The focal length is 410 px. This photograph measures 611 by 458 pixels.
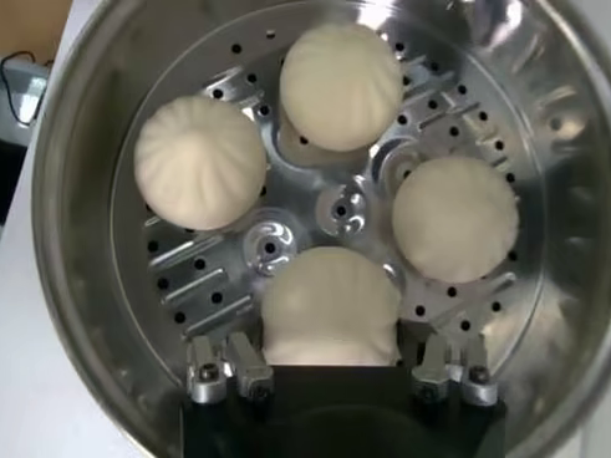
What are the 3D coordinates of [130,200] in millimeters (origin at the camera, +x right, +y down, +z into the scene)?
(-106, -17, 247)

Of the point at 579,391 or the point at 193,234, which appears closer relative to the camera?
the point at 579,391

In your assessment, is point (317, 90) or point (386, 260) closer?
point (317, 90)

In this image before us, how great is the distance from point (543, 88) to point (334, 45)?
0.422 ft

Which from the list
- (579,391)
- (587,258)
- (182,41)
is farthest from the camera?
(182,41)

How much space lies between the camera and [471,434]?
5.11 inches

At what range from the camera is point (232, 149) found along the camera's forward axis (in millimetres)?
216

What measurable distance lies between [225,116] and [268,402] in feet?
0.48

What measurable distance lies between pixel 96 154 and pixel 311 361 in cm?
16.0

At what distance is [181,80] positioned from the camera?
0.853ft

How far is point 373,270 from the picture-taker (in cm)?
23.8

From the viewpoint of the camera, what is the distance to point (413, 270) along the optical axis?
258 millimetres

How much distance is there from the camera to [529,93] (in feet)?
0.84

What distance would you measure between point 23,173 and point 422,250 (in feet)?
1.25

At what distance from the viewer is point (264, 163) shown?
0.24 m

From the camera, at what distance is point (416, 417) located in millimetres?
138

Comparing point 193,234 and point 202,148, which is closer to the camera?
point 202,148

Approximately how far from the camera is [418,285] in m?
0.26

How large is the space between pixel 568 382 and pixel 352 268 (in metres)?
0.12

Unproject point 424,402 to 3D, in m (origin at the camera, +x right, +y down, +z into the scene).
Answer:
(0.043, 0.063, 0.147)

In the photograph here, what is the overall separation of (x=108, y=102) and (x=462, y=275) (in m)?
0.22

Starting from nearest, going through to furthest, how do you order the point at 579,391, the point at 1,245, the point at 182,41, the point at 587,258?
the point at 579,391 → the point at 587,258 → the point at 182,41 → the point at 1,245

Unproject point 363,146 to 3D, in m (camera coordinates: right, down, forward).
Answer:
(0.036, -0.051, 0.251)
